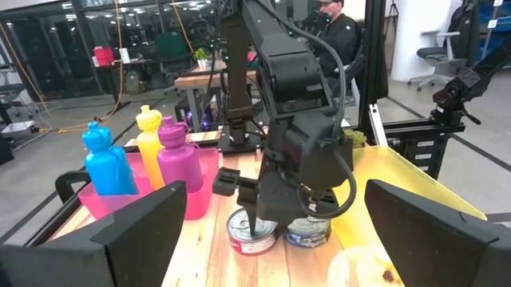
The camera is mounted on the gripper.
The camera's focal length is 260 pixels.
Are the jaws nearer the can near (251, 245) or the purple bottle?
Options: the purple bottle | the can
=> the can
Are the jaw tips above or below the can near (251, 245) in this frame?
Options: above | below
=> above
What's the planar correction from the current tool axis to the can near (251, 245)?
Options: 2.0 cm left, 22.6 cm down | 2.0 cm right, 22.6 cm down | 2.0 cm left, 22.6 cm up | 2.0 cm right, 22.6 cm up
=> 2.0 cm left, 22.6 cm down
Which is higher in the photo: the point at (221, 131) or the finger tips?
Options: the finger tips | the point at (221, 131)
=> the point at (221, 131)
